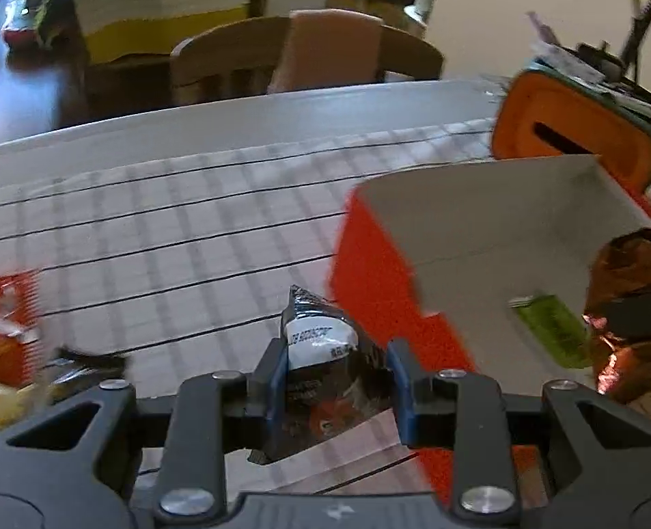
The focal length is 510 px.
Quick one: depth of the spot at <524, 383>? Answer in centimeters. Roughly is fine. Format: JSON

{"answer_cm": 38}

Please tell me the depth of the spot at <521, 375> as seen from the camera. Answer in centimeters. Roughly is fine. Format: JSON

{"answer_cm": 39}

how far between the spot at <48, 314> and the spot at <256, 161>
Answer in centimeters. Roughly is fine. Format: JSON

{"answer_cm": 27}

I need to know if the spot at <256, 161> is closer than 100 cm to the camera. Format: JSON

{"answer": true}

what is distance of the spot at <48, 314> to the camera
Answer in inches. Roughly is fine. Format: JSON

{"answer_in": 14}

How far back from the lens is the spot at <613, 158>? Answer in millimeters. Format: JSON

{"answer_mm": 477}

